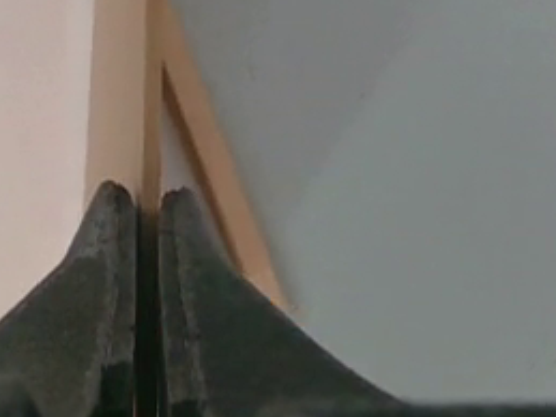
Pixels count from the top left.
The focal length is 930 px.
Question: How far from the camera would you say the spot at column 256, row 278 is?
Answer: 0.471 m

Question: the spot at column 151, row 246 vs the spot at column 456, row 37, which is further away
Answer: The spot at column 456, row 37

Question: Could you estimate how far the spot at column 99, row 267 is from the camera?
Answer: 0.106 m

